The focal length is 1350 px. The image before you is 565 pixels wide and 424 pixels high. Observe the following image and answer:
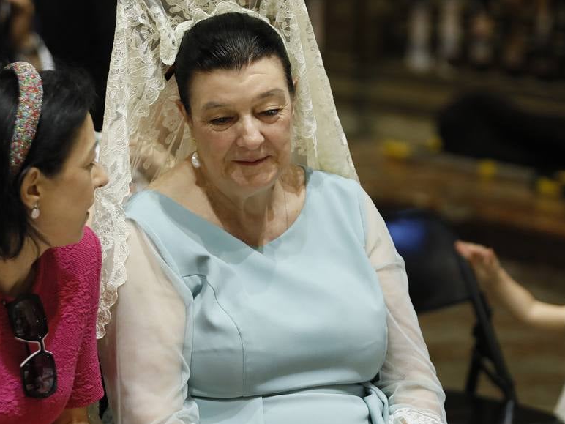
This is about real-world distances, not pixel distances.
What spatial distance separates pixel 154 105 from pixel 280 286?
0.49 metres

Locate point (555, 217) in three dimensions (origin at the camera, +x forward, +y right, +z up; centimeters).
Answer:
(743, 150, -3)

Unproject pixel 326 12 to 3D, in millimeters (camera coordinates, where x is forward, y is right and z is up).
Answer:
(9691, 313, 1430)

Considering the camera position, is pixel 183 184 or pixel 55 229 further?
pixel 183 184

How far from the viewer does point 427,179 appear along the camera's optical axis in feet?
27.2

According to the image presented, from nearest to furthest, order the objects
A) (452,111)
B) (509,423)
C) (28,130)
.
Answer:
1. (28,130)
2. (509,423)
3. (452,111)

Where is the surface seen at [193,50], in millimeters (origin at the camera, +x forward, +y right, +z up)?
(2795, -185, 334)

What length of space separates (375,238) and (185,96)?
0.54m

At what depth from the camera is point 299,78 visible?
9.68 feet

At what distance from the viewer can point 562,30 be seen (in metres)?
8.67

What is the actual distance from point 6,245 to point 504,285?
1998 mm

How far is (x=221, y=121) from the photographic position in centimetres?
278

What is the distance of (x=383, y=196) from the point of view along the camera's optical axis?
310 inches

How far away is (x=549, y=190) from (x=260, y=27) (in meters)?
5.25

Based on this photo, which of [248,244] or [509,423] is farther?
[509,423]

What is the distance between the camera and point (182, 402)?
2708 millimetres

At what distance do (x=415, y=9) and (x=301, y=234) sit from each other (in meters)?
6.63

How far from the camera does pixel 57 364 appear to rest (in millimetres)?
2434

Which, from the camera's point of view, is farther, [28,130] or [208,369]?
[208,369]

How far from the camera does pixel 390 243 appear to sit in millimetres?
3026

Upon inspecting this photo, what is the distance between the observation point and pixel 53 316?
2.45m

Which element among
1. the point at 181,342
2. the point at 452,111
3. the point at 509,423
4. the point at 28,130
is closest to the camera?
the point at 28,130

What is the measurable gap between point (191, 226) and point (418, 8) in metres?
6.75
